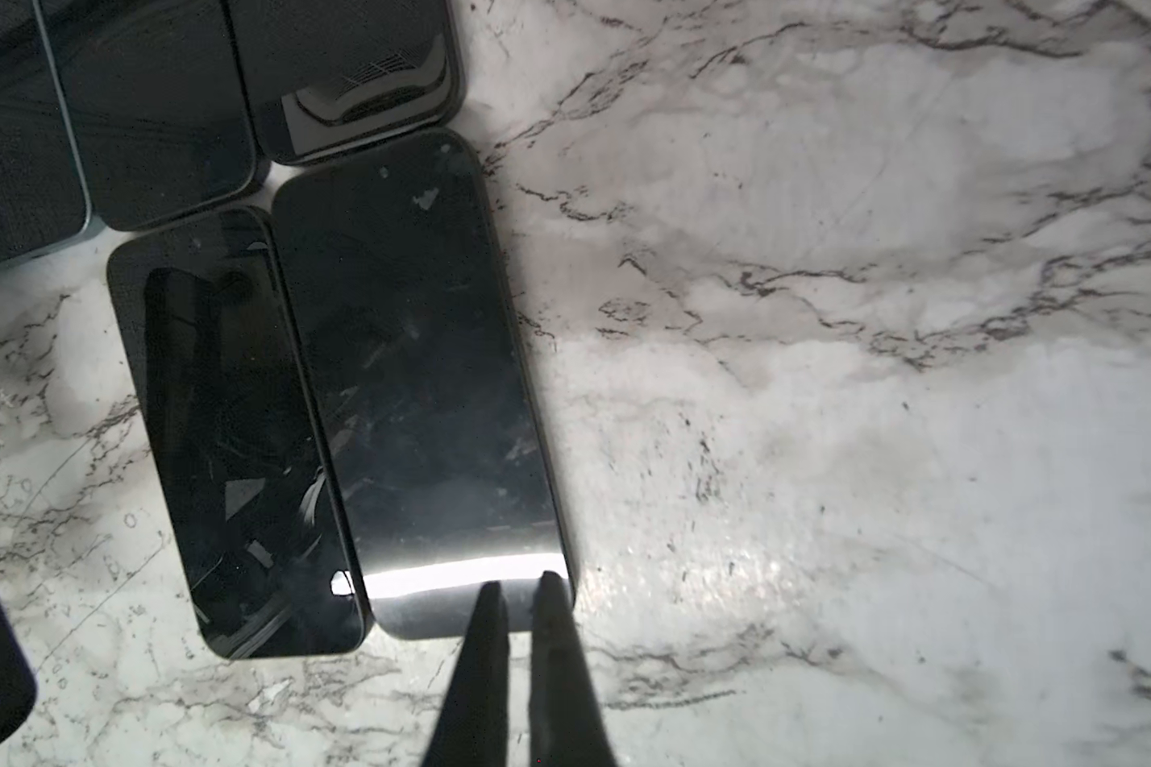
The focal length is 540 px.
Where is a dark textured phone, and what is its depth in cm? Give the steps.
Pixel: (197, 296)
Edges: (180, 225), (291, 655)
Span in pixels = √((291 - 180)² + (655 - 225)²) = 444 px
Real span ≈ 14.7 cm
Depth = focal length × real span / span in pixels = 540 × 14.7 / 444 = 17.9 cm
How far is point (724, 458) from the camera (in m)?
0.156
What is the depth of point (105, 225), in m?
0.202
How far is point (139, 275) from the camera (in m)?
0.192
